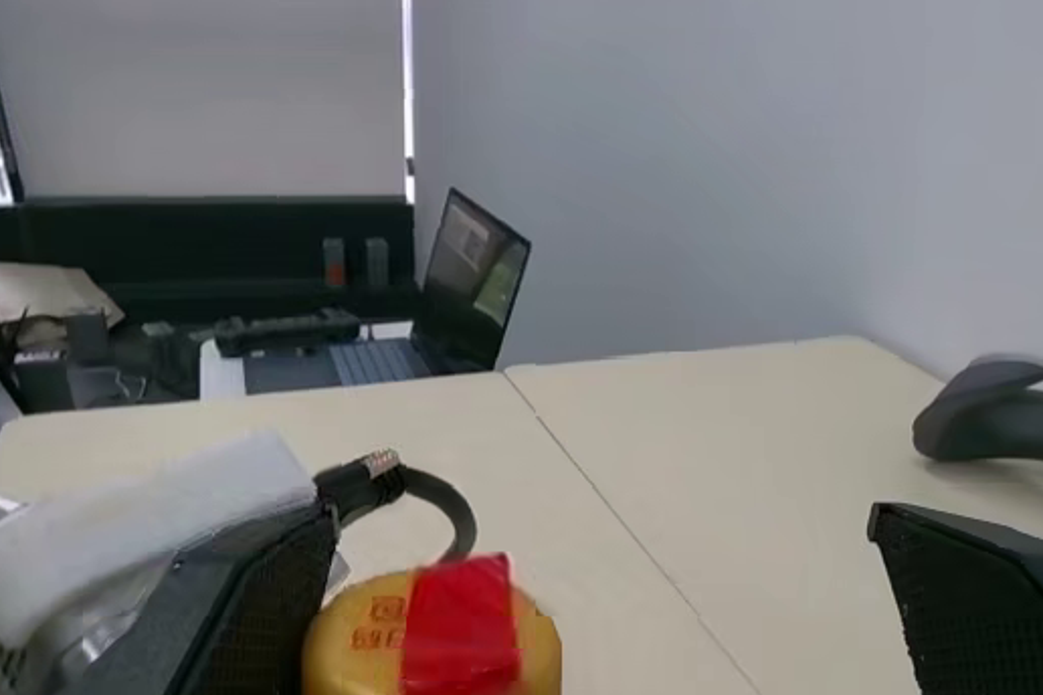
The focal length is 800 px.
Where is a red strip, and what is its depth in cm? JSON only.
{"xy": [461, 657], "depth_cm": 8.3}
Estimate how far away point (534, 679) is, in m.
0.082
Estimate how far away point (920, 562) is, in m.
0.091
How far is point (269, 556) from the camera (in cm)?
7.7
